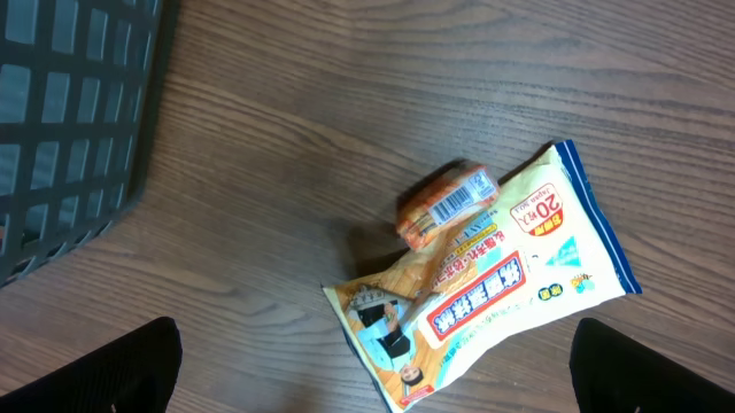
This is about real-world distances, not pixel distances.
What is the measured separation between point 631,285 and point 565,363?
0.879ft

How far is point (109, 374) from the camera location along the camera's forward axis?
7.2cm

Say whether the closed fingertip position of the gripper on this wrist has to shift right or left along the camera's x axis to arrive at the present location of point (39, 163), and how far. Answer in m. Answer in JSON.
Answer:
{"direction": "left", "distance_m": 0.168}

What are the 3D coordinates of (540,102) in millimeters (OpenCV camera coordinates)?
(132, -81, 287)

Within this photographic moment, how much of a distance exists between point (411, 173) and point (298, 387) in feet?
0.74

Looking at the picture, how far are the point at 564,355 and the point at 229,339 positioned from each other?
0.32m

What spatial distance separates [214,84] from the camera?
11.83 inches

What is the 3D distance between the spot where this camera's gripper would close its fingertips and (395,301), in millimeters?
182

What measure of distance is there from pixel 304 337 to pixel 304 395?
0.06 metres

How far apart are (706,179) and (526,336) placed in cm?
18.9

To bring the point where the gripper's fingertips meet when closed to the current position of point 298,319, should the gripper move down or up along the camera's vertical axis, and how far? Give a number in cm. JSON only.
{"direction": "down", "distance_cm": 6.7}

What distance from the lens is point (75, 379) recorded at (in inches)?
2.57

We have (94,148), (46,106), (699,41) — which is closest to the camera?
(46,106)

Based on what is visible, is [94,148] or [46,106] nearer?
[46,106]

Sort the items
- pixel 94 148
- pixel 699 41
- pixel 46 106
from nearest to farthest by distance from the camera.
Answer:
pixel 46 106
pixel 94 148
pixel 699 41

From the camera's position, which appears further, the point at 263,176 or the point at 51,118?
the point at 263,176

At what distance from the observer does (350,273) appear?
323mm

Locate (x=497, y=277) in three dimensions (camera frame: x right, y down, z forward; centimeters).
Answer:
(9.7, 5.2, 28.0)

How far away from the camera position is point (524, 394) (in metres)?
0.33

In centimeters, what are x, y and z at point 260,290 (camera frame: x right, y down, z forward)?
(-9.8, 7.4, 33.2)

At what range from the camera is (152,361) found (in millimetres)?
85

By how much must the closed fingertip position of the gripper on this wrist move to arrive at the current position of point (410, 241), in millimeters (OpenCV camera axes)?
(30, -10, 166)

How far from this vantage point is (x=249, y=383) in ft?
1.15

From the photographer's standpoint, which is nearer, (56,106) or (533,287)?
(56,106)

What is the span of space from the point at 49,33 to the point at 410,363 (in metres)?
0.29

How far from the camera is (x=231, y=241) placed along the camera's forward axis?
0.33 m

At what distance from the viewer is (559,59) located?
280 millimetres
